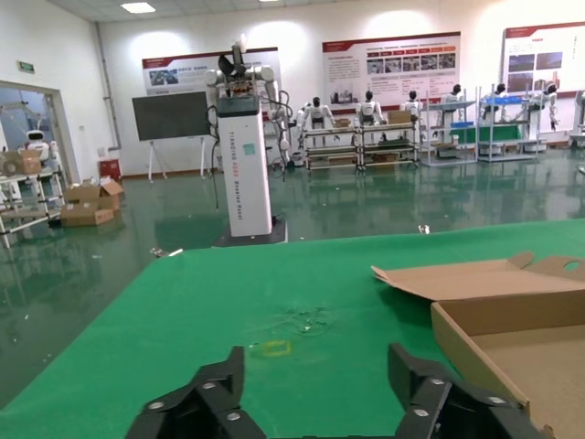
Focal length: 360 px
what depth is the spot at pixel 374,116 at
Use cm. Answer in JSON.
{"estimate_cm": 589.1}
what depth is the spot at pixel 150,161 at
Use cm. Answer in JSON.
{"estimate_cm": 677.9}
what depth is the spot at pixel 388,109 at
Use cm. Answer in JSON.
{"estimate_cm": 657.8}
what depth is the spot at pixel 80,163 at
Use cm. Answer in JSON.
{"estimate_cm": 614.7}
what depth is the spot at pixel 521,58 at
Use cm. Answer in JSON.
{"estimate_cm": 619.0}
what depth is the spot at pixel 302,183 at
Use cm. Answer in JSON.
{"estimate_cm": 516.1}
